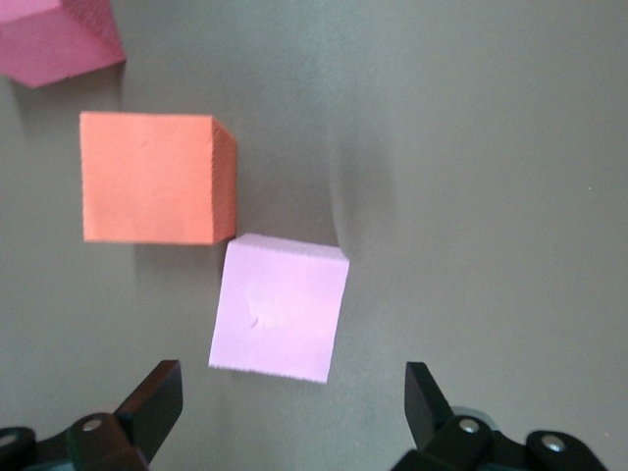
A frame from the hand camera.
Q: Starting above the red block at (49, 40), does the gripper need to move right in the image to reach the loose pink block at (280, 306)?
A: yes
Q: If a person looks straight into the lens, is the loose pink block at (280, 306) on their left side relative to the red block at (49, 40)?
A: yes
